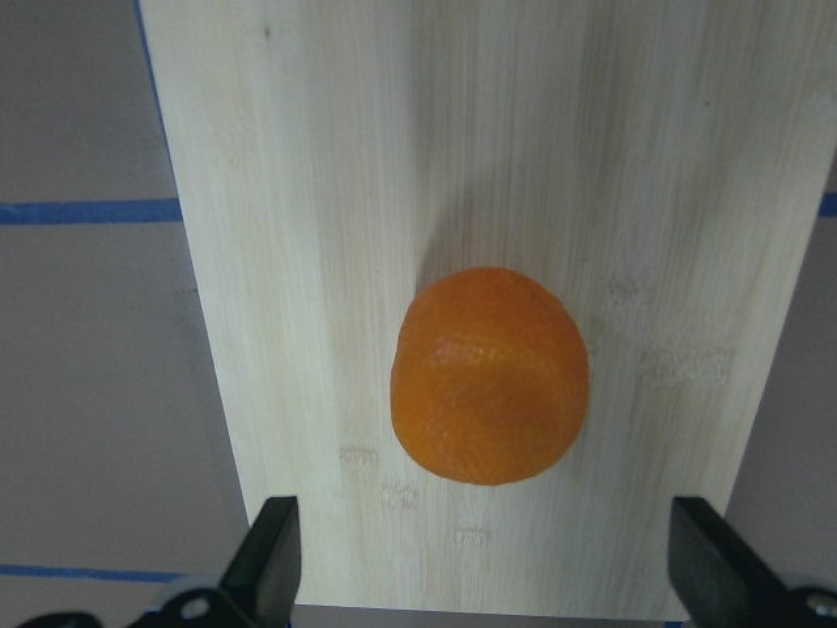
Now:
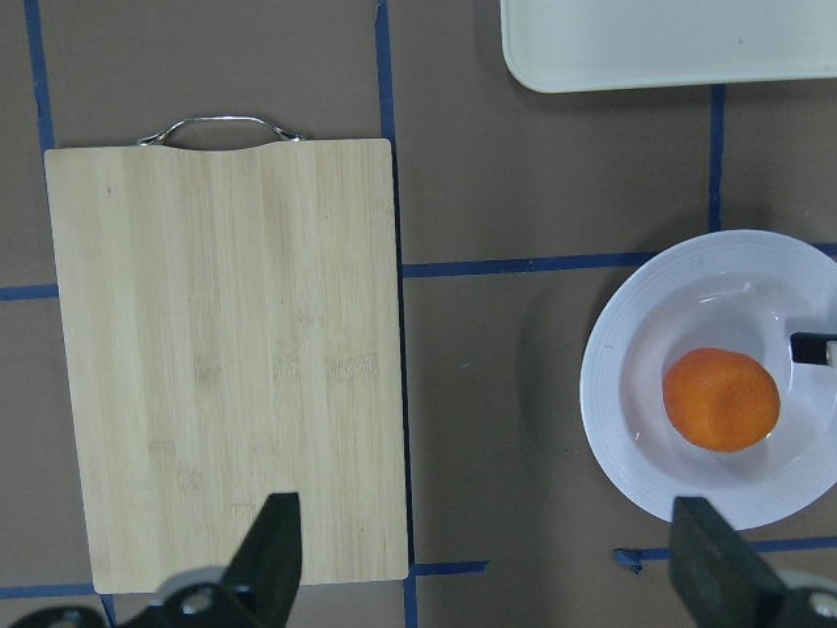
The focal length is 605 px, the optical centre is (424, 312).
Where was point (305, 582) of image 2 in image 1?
[547, 614]
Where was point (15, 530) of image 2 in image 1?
[155, 522]
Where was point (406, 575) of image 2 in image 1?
[684, 618]
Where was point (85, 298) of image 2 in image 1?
[231, 238]
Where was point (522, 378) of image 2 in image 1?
out of view
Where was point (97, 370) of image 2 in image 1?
[258, 350]
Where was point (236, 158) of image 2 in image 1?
out of view
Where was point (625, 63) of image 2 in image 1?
out of view
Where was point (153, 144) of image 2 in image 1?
out of view
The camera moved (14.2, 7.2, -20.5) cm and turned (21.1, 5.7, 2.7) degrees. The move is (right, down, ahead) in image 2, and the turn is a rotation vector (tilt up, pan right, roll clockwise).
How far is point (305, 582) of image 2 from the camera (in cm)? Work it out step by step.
Same point in image 1: (547, 614)
Lens distortion: small
Without the rotation = (547, 614) rotated by (-21.1, -5.7, -2.7) degrees = (538, 956)
Shift in y = 956 - 582 = 374 px
Pixels from centre = 956 - 312 = 644 px
Depth = (focal length × move down - pixels from centre × move ahead) / shift = (605 × 7.2 - 644 × (-20.5)) / 374 = (4356 - (-13202)) / 374 = 17558 / 374 = 46.9 cm
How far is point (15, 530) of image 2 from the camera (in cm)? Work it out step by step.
Same point in image 1: (155, 522)
Lens distortion: small
Without the rotation = (155, 522) rotated by (-21.1, -5.7, -2.7) degrees = (18, 869)
Shift in y = 869 - 530 = 339 px
Pixels from centre = 869 - 312 = 557 px
Depth = (focal length × move down - pixels from centre × move ahead) / shift = (605 × 7.2 - 557 × (-20.5)) / 339 = (4356 - (-11418.5)) / 339 = 15774.5 / 339 = 46.5 cm
